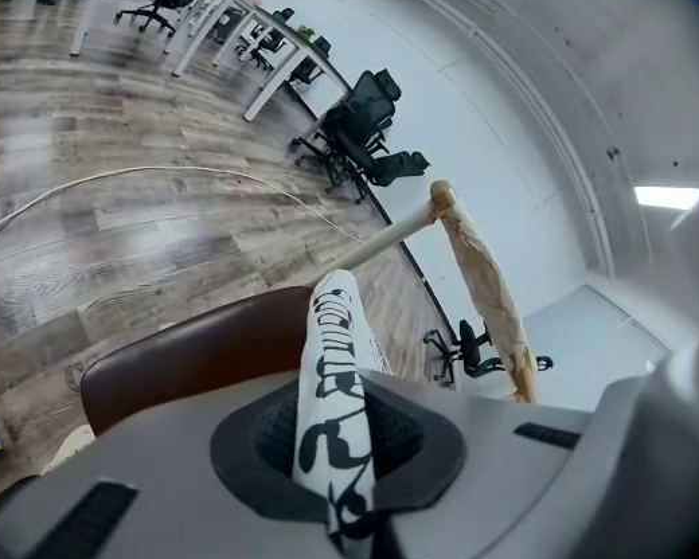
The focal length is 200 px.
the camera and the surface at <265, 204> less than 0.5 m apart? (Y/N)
N.
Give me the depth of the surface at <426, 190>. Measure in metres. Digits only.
2.67
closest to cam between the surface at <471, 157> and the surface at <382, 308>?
surface at <382, 308>
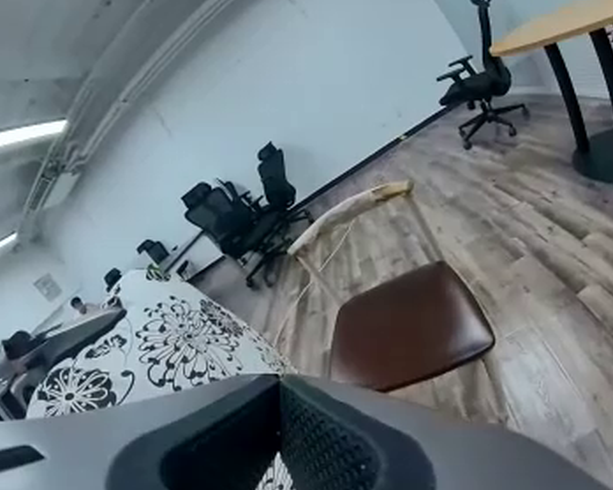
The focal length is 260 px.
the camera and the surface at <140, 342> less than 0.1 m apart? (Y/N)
N.
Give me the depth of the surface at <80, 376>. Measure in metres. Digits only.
0.17
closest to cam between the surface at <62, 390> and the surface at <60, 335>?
surface at <62, 390>
